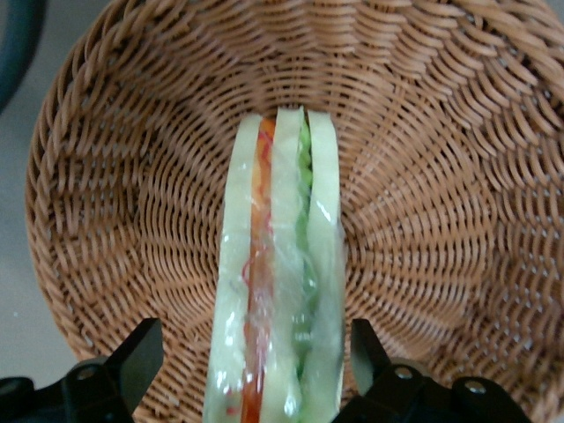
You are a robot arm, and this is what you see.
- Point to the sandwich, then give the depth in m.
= 278,282, 0.13 metres
